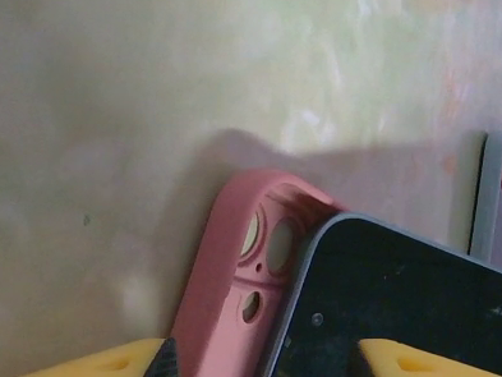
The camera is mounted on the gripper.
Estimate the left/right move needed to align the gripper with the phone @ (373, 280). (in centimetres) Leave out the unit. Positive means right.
+2.8
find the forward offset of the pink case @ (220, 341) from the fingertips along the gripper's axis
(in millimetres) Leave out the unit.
7
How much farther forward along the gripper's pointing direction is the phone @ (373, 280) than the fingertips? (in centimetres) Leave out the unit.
3.2
